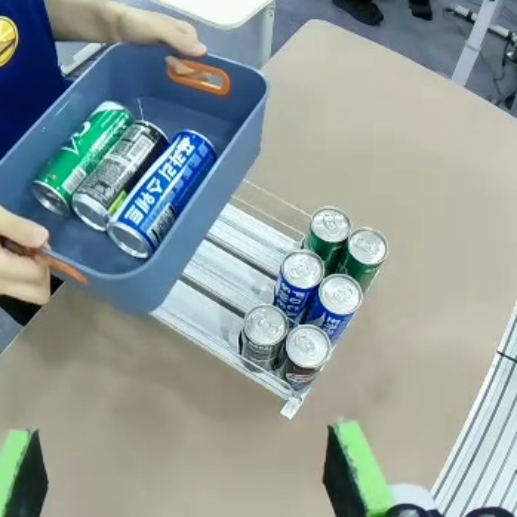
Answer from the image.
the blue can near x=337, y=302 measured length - 0.072 m.
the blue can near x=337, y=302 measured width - 0.047 m.
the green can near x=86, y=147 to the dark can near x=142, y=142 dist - 0.062 m.
